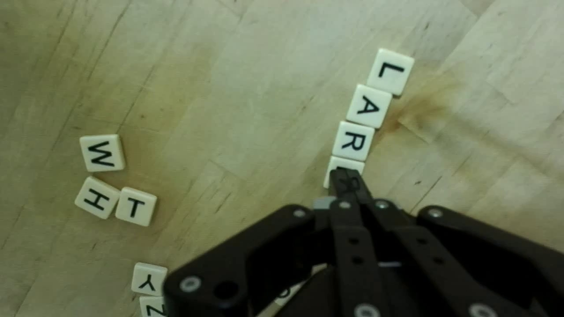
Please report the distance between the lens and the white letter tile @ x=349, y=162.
Roughly 173 mm.
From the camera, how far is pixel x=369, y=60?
Roughly 160 mm.
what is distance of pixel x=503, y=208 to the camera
Roughly 188 mm.
